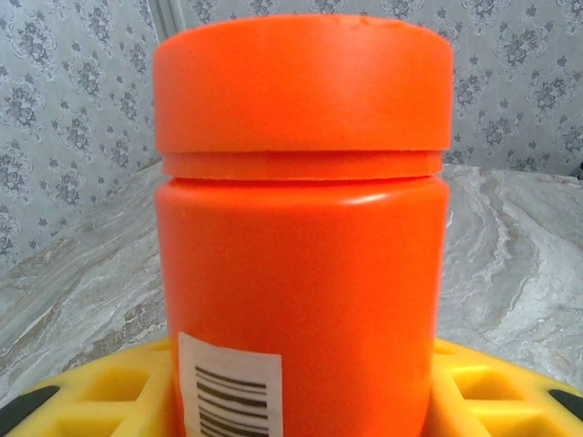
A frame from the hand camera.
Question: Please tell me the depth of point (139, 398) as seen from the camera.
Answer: 6.0 cm

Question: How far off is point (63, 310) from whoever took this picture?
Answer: 39.9 cm

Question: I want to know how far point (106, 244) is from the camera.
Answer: 48.6 cm

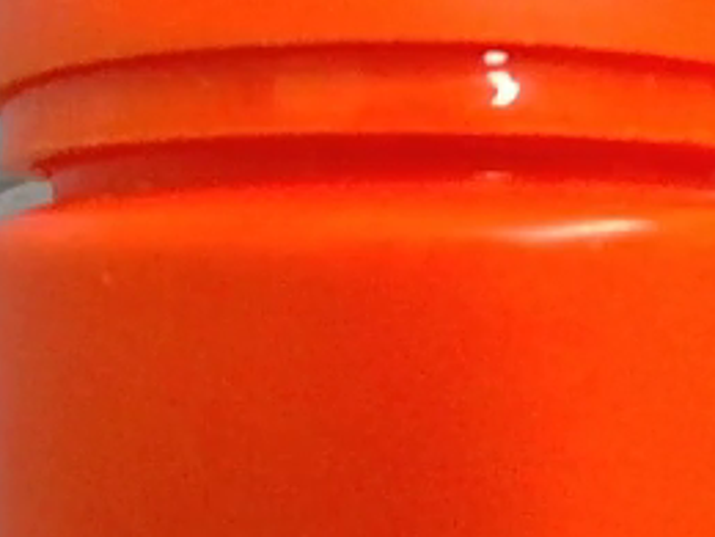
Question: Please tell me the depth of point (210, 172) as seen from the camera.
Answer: 4.9 cm

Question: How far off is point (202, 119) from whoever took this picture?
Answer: 4.8 cm

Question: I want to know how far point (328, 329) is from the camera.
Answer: 4.5 cm

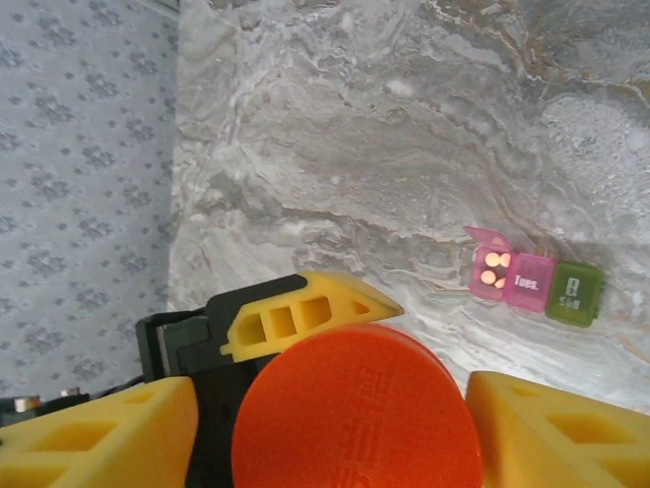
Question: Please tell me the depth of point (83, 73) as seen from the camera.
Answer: 62.1 cm

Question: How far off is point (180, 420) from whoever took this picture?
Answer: 8.6 cm

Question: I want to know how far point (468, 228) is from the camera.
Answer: 33.9 cm

